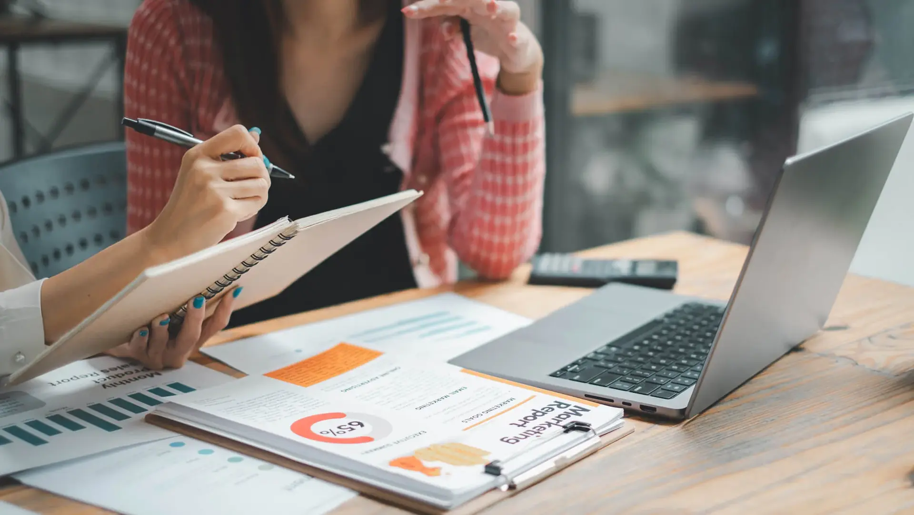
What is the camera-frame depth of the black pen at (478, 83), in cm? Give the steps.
Edge pixels: (462, 18), (491, 134)
Actual size parallel to the image plane ≈ 16.1 cm
Size in pixels = sqrt((491 - 462)^2 + (134 - 18)^2) = 120 px
Focal length ≈ 800 px
Depth = focal length * actual size / size in pixels = 800 * 16.1 / 120 = 107.3 cm
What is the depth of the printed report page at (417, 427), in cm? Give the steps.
Edge pixels: (161, 407), (619, 421)
Actual size parallel to the image plane ≈ 37.1 cm
Size in pixels = sqrt((619 - 161)^2 + (421 - 407)^2) = 458 px
Depth = focal length * actual size / size in pixels = 800 * 37.1 / 458 = 64.8 cm
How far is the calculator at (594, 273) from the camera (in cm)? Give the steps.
Edge pixels: (532, 267), (677, 276)
Actual size parallel to the image plane ≈ 19.9 cm
Size in pixels = sqrt((677 - 532)^2 + (276 - 267)^2) = 145 px
Depth = focal length * actual size / size in pixels = 800 * 19.9 / 145 = 109.8 cm
